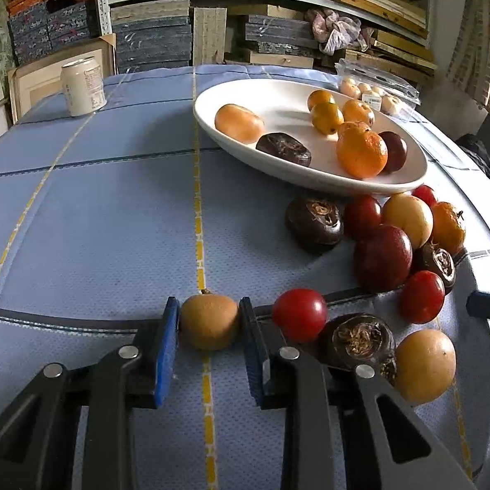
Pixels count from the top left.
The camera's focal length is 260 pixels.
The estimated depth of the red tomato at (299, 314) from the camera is 10.8 cm.
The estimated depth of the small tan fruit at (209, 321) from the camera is 10.7 cm.
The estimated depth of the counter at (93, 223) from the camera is 17.5 cm.
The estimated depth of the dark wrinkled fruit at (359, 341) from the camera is 9.7 cm.
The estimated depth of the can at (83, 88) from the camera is 29.1 cm.
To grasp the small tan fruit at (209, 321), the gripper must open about 2.7 cm.
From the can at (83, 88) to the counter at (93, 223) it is 26.0 cm.
